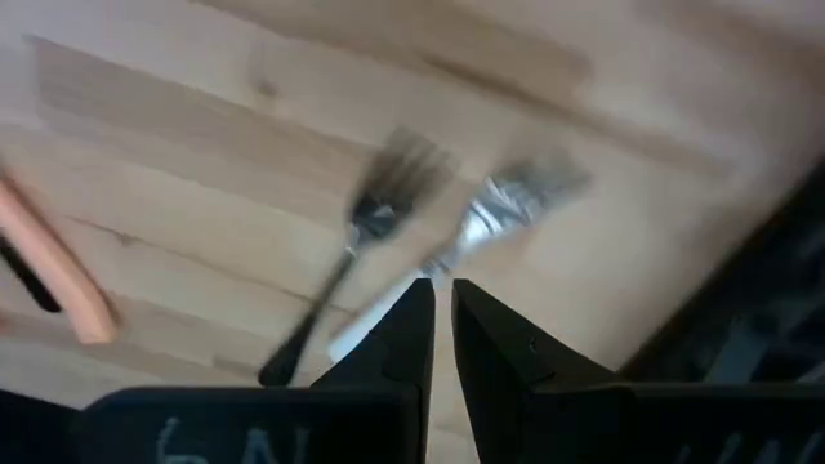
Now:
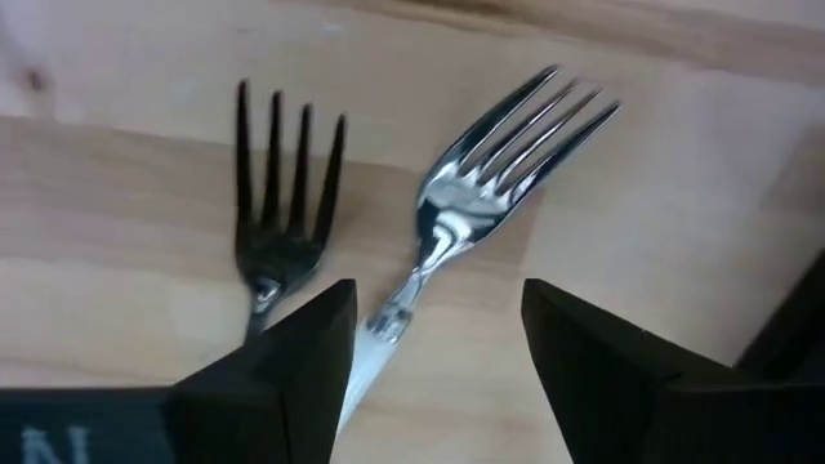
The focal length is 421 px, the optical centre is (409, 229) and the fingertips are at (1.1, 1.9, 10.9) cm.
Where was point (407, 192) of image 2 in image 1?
[464, 192]
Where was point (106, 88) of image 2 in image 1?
[309, 103]
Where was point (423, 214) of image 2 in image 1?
[468, 206]
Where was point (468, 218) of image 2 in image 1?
[493, 213]
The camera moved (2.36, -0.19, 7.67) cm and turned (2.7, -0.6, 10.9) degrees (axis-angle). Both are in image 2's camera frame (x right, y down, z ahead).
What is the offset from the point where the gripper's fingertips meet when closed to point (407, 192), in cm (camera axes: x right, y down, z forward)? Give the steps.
Same point in image 1: (464, 192)
Lens distortion: small
Without the rotation = (464, 192) rotated by (-2.7, 0.6, -10.9) degrees = (462, 202)
Shift in x = 462 − 407 = 55 px
Pixels from centre = 462 − 409 = 53 px
Depth = (focal length × move right − pixels from centre × move ahead) ÷ shift = (421 × 2.36 − 53 × 7.67) ÷ 55 = (993.56 − 406.51) ÷ 55 = 587.05 ÷ 55 = 10.7 cm
Right of the camera = (x − centre x) × depth ÷ focal length = (407 − 409) × 10.7 ÷ 421 = -0.1 cm
Down from the camera = (y − centre y) × depth ÷ focal length = (192 − 229) × 10.7 ÷ 421 = -0.9 cm
From the fingertips = (right, down, depth) − fingertips = (-0.1, -0.9, 10.7) − (1.1, 1.9, 10.9) = (-1.2, -2.8, -0.2) cm
Between the fingers? no
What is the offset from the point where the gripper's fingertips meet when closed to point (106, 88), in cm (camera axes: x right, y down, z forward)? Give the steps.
Same point in image 1: (309, 103)
Lens distortion: small
Without the rotation = (309, 103) rotated by (-2.7, 0.6, -10.9) degrees = (295, 145)
Shift in x = 295 − 106 = 189 px
Pixels from centre = 295 − 409 = -114 px
Depth = (focal length × move right − pixels from centre × move ahead) ÷ shift = (421 × 2.36 − (-114) × 7.67) ÷ 189 = (993.56 − (-874.38)) ÷ 189 = 1867.94 ÷ 189 = 9.9 cm
Right of the camera = (x − centre x) × depth ÷ focal length = (106 − 409) × 9.9 ÷ 421 = -7.1 cm
Down from the camera = (y − centre y) × depth ÷ focal length = (88 − 229) × 9.9 ÷ 421 = -3.3 cm
From the fingertips = (right, down, depth) − fingertips = (-7.1, -3.3, 9.9) − (1.1, 1.9, 10.9) = (-8.2, -5.2, -1.0) cm
Between the fingers? no
